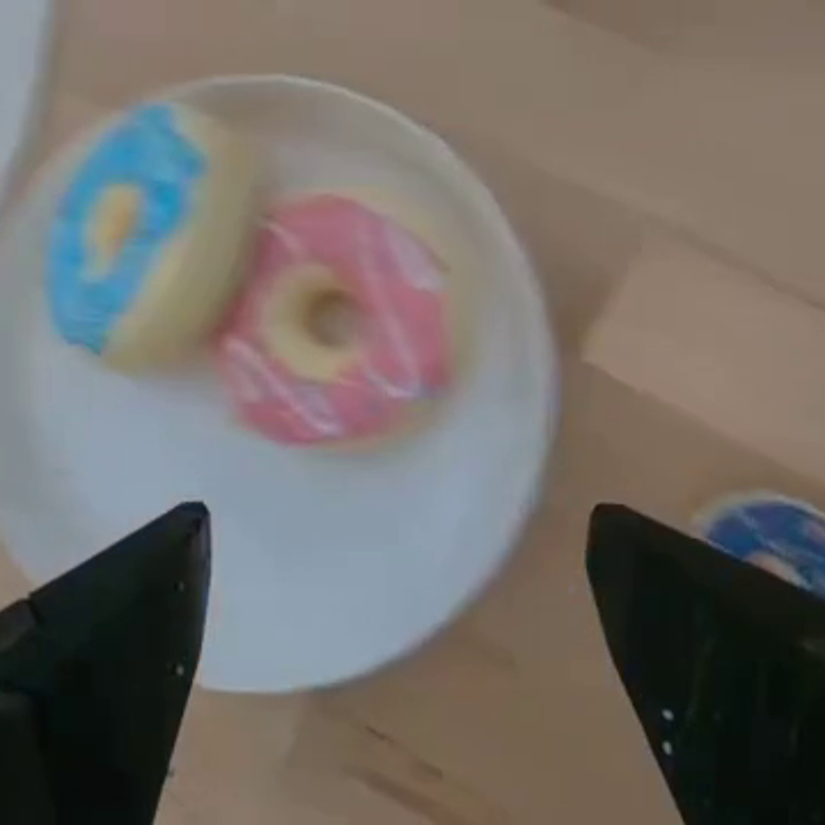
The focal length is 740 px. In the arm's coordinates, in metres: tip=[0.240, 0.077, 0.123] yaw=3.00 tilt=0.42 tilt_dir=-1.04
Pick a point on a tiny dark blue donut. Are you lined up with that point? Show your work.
Tiny dark blue donut: pixel (782, 551)
Where the gripper would land: (489, 463)
Error right in the image ≈ 0.080 m
Error up in the image ≈ -0.023 m
Image right, in the arm's axes = (cos(yaw), sin(yaw)) = (cos(3.00), sin(3.00)) = (-0.990, 0.141)
Image up, in the arm's axes = (-sin(yaw), cos(yaw)) = (-0.141, -0.990)
Move = error right × image right + error up × image up = 0.080 × (-0.990, 0.141) + (-0.023) × (-0.141, -0.990) = (-0.076, 0.034) m
Target = tip + move = (0.240, 0.077) + (-0.076, 0.034) = (0.164, 0.111) m
Distance to move = √((-0.076)² + 0.034²) = 0.083 m
Lined up (within 0.02 m)? 0.083 ≥ 0.02, so no
